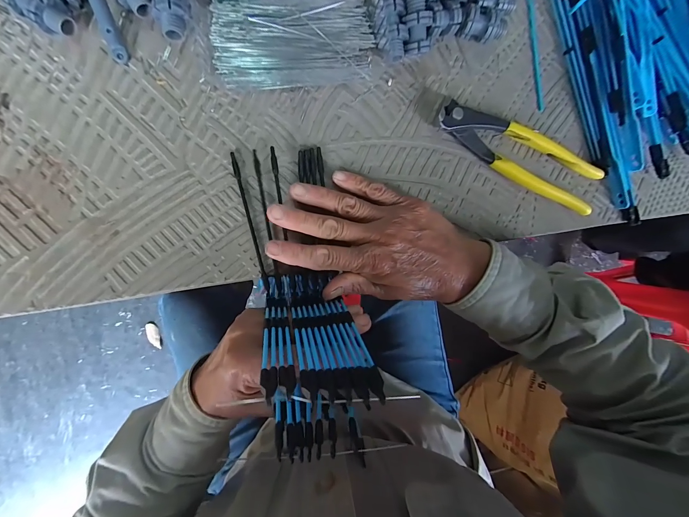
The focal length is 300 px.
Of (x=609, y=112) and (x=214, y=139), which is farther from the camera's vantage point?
(x=609, y=112)

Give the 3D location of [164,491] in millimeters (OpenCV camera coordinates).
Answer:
(-132, 171, 218)

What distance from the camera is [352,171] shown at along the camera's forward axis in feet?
0.823

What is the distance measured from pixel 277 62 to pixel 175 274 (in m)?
0.185

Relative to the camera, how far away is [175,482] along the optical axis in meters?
0.221

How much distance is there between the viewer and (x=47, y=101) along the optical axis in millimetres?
213

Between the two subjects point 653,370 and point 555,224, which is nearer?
point 653,370

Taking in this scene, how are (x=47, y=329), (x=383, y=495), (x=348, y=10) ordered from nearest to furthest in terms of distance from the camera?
(x=383, y=495)
(x=348, y=10)
(x=47, y=329)

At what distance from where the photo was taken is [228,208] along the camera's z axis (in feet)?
0.771

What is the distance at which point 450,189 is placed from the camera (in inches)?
10.40

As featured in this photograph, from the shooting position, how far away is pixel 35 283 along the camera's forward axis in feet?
0.697

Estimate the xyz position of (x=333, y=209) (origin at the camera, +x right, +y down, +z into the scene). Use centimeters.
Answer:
(-0.8, -3.9, 23.4)

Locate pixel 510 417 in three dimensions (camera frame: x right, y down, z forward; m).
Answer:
(0.503, 0.481, 0.897)

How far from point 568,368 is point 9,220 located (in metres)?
0.417

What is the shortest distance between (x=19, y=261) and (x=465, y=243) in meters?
0.328

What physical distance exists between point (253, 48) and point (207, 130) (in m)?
0.074

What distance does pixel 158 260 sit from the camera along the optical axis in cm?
22.7

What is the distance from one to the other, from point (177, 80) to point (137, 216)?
10.8cm

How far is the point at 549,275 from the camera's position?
0.242 metres

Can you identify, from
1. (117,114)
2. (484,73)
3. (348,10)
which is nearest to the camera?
(117,114)

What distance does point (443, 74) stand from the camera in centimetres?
26.2

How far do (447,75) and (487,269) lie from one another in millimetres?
175
